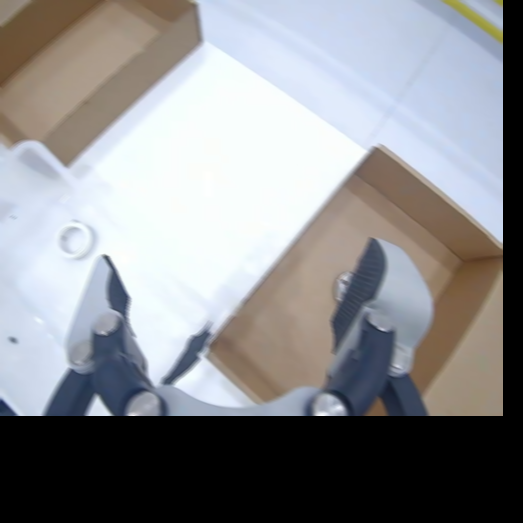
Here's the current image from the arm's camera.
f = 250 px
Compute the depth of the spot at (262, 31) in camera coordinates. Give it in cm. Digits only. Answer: 118.5
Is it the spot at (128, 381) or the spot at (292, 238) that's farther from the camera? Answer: spot at (292, 238)
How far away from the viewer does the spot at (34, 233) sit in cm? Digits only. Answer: 33.8
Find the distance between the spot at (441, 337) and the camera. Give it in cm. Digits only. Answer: 28.2
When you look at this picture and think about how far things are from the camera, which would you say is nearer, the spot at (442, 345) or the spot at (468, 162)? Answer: spot at (442, 345)
